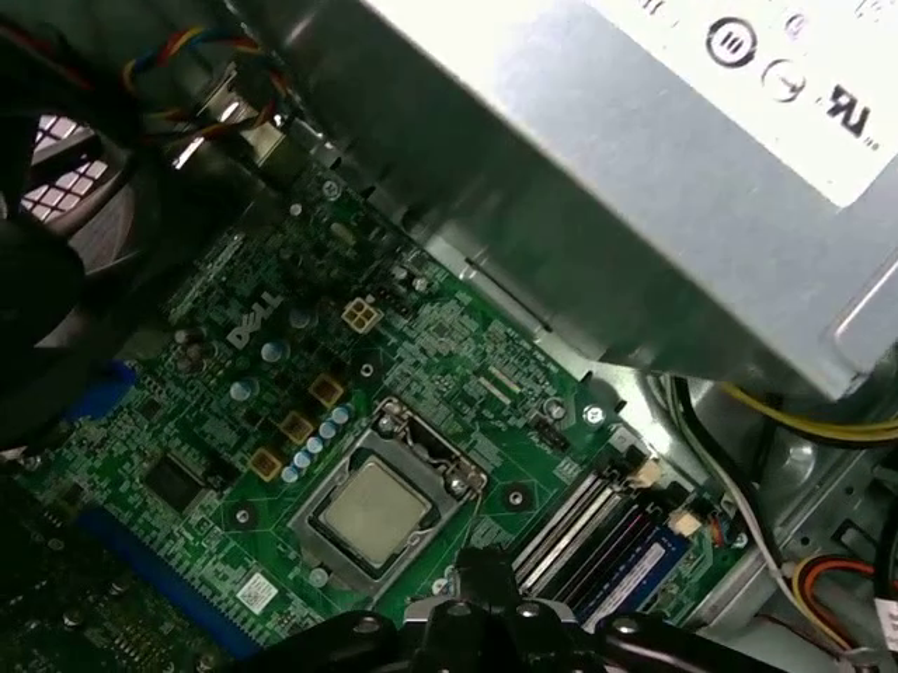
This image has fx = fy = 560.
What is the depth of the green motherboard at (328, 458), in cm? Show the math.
Real size ≈ 16.1 cm
Opposite edges: (209, 602), (469, 289)
Size in pixels = √((469 - 209)² + (602 - 289)²) = 407 px
Distance = focal length · real size / size in pixels = 560 · 16.1 / 407 = 22.2 cm
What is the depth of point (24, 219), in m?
0.115
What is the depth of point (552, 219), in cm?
9.5
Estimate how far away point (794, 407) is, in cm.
22.3
